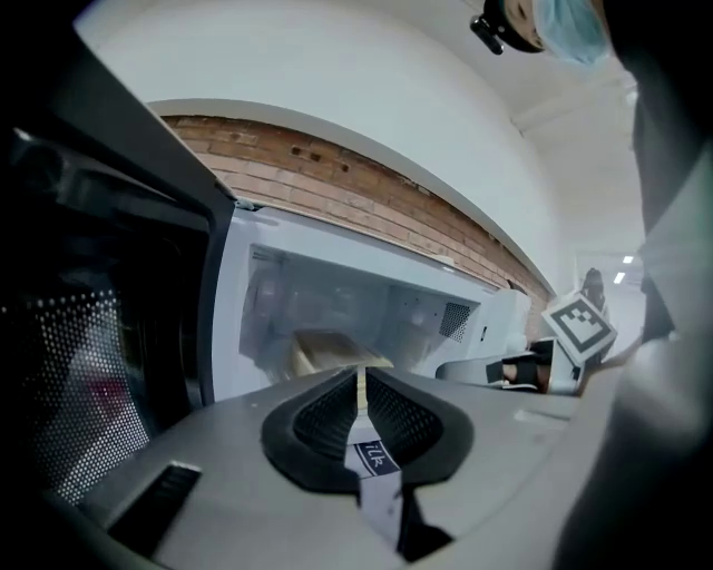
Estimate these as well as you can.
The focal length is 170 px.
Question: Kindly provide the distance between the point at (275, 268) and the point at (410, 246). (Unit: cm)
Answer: 56.2 cm.

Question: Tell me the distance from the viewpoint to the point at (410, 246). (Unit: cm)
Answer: 70.3 cm.

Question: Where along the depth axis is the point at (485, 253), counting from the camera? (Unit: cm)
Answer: 90.7 cm.

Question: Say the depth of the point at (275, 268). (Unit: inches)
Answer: 12.9 in.

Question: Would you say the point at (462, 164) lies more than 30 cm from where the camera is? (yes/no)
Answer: Yes.

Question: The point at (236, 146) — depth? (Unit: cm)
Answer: 42.8 cm.

